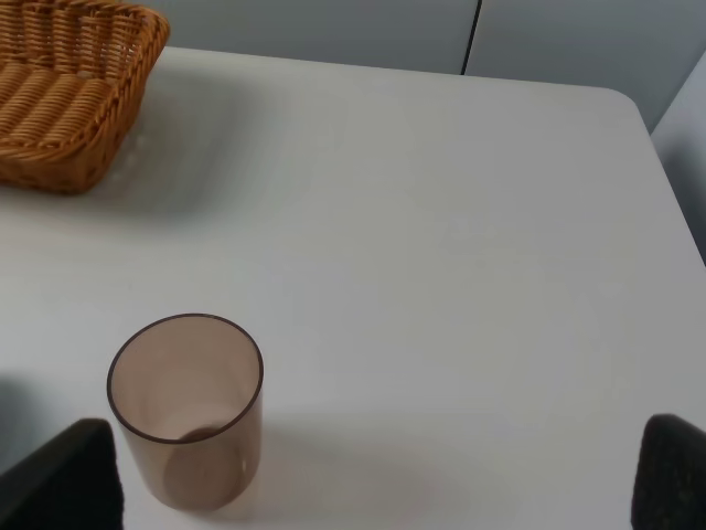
- From where this photo was taken, how far away is the brown cup? I need it in centimetres. Just the number.
= 38.5
